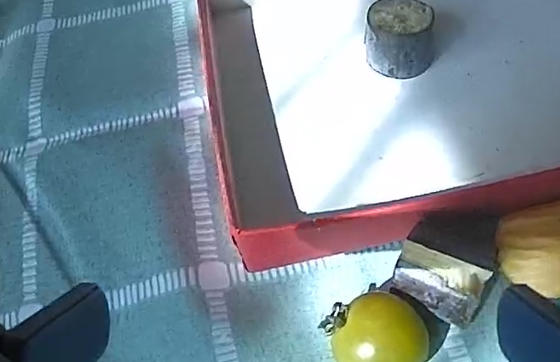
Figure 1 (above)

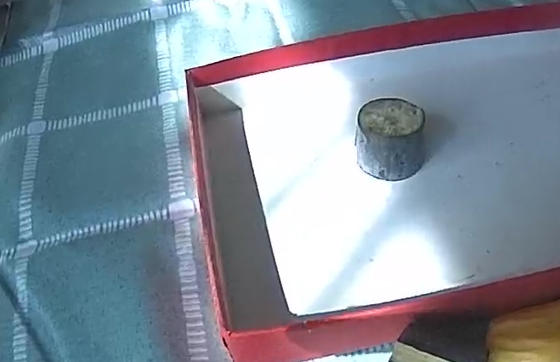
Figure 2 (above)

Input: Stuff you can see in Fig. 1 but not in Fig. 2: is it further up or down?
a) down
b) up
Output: a)
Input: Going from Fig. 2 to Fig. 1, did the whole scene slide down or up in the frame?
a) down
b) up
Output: b)
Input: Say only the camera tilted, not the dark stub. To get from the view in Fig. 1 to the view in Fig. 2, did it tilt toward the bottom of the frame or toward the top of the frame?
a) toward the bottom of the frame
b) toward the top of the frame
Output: b)
